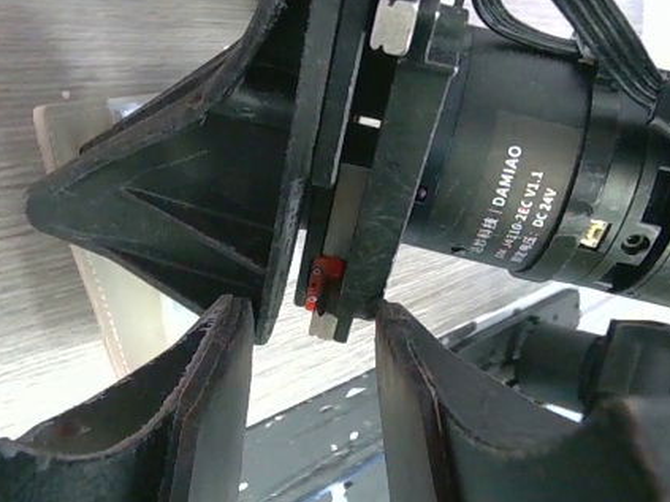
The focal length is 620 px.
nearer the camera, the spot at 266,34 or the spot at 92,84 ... the spot at 266,34
